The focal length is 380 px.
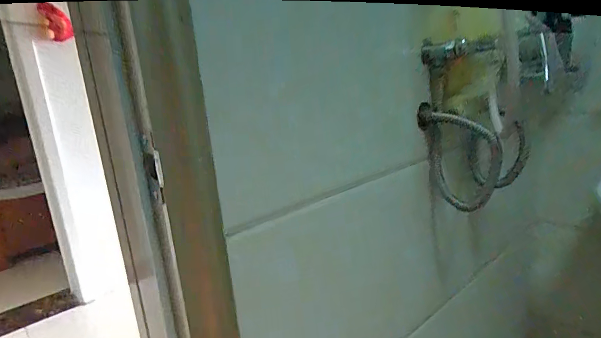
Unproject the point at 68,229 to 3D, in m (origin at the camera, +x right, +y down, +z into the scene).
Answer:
(-1.472, 0.383, 2.422)

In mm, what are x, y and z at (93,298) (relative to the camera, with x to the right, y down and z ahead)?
(-1291, 807, 2381)

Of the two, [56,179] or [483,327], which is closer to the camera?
[483,327]

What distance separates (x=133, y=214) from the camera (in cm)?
45.0

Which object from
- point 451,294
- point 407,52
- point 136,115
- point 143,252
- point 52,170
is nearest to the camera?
point 136,115

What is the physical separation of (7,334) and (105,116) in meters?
2.342

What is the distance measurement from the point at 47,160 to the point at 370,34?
229.4cm

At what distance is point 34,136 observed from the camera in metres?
2.199

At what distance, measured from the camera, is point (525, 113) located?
63.5cm

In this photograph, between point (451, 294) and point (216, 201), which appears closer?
point (216, 201)

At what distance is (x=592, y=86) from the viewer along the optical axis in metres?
0.773

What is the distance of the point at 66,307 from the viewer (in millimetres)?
2319

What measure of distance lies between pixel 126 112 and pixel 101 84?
0.056 meters

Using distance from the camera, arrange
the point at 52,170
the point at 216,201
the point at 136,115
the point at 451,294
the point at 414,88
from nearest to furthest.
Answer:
the point at 136,115
the point at 216,201
the point at 414,88
the point at 451,294
the point at 52,170

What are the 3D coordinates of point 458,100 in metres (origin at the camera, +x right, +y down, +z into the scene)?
(0.254, -0.110, 0.614)

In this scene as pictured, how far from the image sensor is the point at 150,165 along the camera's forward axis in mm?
370

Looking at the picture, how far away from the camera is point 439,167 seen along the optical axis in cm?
66.5

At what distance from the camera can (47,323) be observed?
218.5cm

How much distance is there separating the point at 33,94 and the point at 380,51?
2.414 metres

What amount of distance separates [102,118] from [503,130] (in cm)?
56.6

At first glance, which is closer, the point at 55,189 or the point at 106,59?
the point at 106,59

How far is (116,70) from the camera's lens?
0.378 metres

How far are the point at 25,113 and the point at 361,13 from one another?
2.535 m
